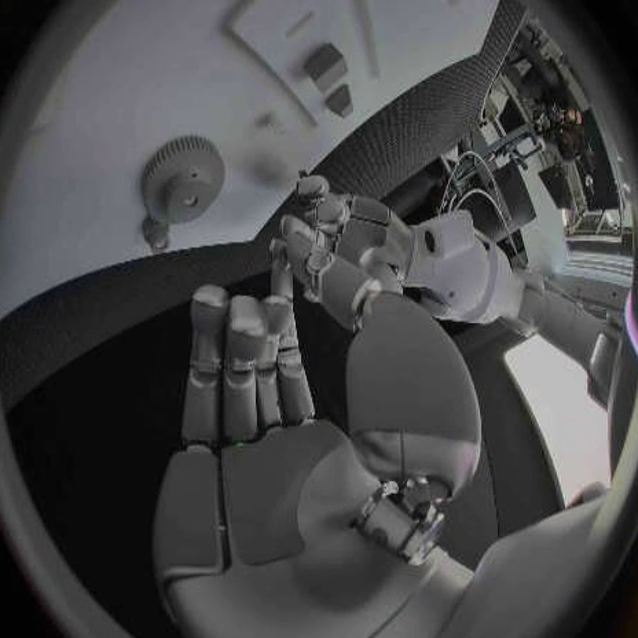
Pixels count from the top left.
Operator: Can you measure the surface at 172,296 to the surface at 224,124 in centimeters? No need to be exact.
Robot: about 24 centimetres
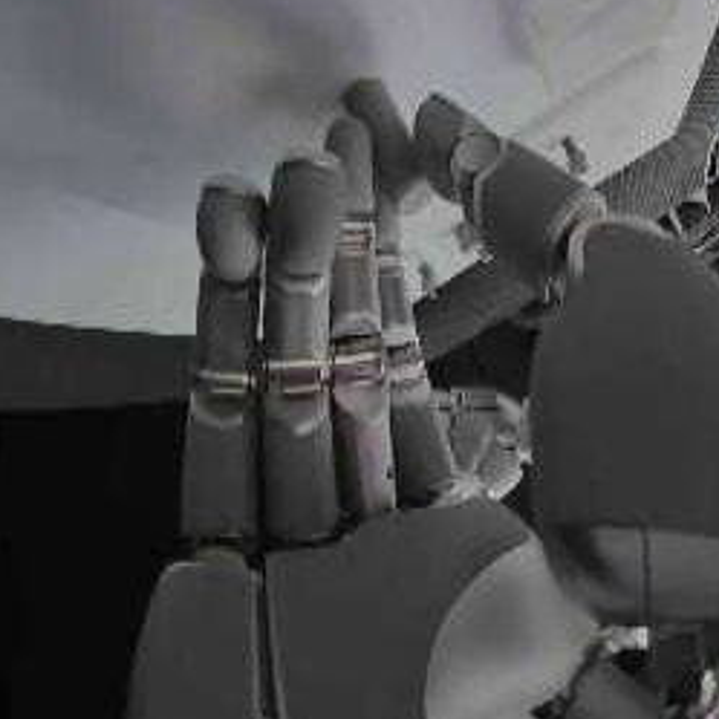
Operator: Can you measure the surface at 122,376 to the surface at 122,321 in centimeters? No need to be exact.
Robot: about 10 centimetres
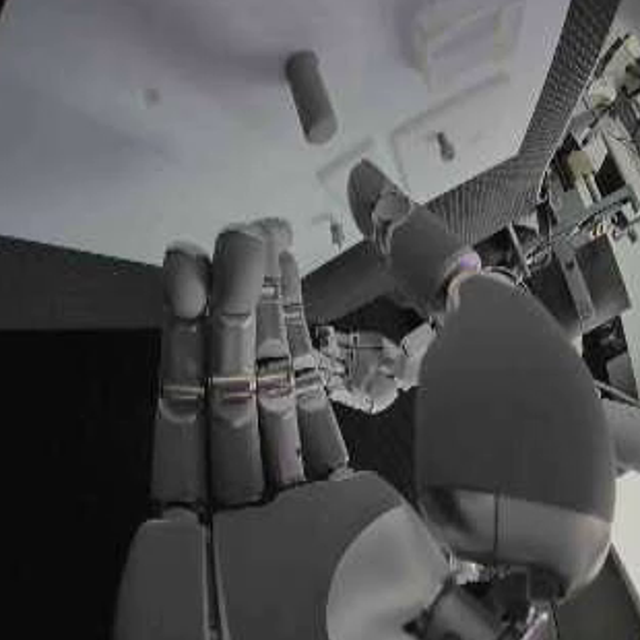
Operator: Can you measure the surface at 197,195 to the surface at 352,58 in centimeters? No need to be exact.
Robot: about 13 centimetres
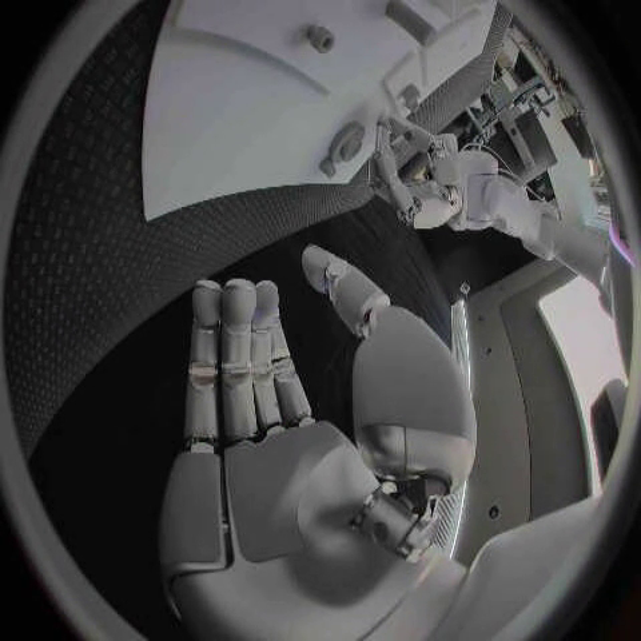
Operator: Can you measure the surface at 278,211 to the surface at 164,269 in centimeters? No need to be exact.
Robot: about 19 centimetres
